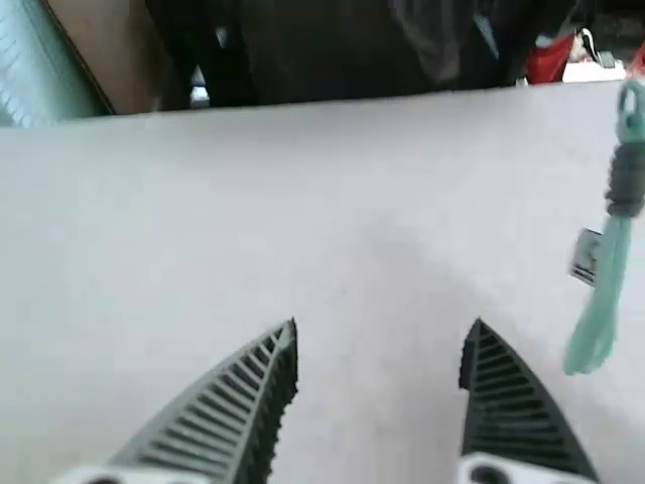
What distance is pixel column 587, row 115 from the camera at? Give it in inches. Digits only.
17.9
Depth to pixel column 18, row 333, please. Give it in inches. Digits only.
14.0
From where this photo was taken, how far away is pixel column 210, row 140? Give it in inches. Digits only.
19.6
